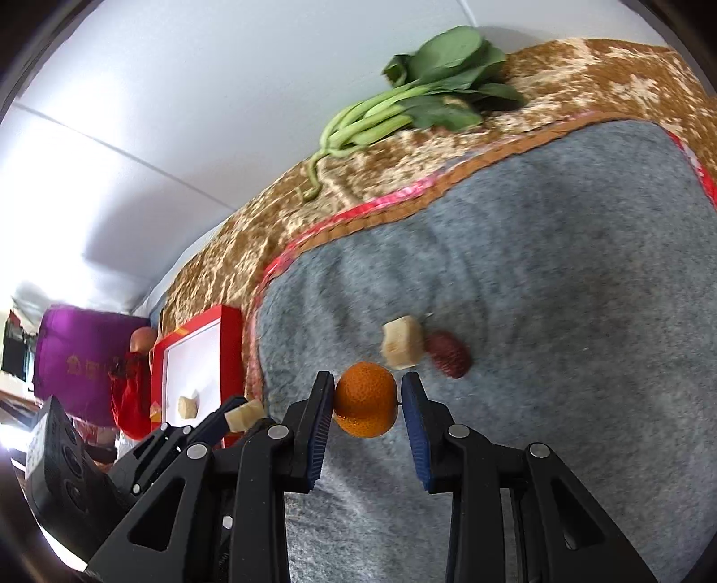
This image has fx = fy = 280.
The 3D distance between the point at (423,475) and the point at (303,115) comes to 312 millimetres.
From where the picture was taken, the point at (327,491) is about 172 millimetres away.
The picture puts the point at (303,115) at a depth of 234 millimetres.
From the viewpoint, the point at (199,231) is farther than the point at (423,475) by approximately 333 millimetres.
